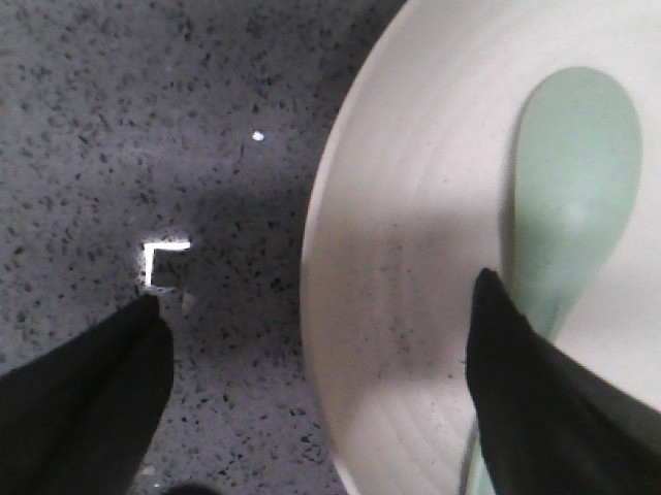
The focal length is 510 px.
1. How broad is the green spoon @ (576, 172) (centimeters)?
3.6 centimeters
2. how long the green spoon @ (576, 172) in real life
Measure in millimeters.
76 millimeters
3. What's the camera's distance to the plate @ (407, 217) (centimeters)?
15.3 centimeters
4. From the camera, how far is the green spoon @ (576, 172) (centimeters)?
15.0 centimeters
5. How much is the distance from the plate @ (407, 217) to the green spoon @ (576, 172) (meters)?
0.051 meters
